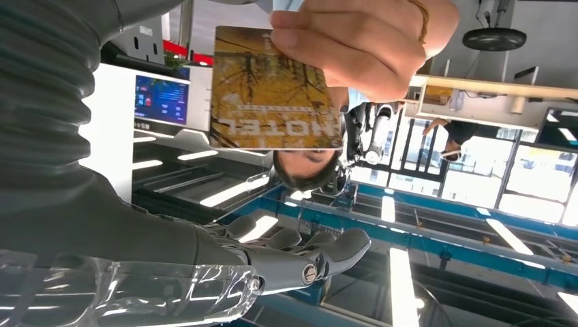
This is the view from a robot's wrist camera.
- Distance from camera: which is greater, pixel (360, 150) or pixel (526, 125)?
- Pixel (526, 125).
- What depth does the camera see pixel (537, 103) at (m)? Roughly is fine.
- 2.0 m.
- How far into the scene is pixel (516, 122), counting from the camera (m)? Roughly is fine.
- 2.1 m.
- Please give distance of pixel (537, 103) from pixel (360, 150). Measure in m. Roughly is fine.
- 1.4 m.
